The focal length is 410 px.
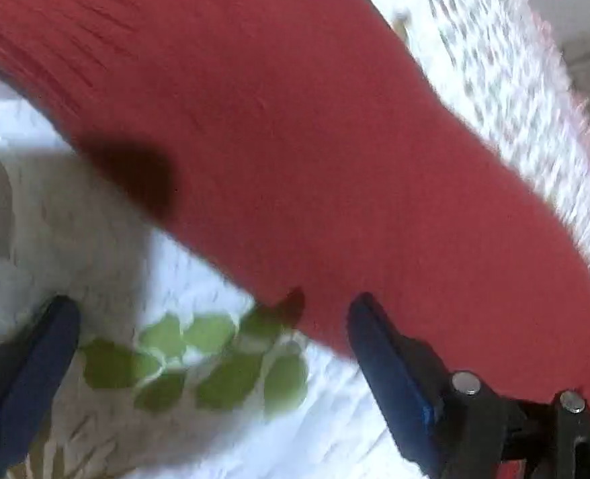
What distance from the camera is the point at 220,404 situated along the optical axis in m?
0.13

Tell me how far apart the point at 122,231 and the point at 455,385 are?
0.09 metres

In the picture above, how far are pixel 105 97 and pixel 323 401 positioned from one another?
0.13 metres

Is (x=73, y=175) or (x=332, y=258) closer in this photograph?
(x=73, y=175)

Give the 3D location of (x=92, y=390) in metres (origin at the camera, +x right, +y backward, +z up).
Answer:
(-0.055, -0.102, -0.045)

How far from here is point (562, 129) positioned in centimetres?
31.0

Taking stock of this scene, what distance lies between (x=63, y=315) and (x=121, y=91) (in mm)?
58

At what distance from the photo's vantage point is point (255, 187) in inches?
4.61

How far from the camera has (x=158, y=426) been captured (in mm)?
114

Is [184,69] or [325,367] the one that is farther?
[325,367]

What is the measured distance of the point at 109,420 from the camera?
0.345 ft

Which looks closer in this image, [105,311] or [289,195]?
[105,311]

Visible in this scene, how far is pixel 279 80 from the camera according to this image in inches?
4.50

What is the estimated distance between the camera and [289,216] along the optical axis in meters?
0.12

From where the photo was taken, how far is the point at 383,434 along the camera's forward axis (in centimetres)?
16.4

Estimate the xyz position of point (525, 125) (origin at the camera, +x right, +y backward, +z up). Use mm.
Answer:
(180, -270, 78)

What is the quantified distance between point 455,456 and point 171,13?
12.1 centimetres
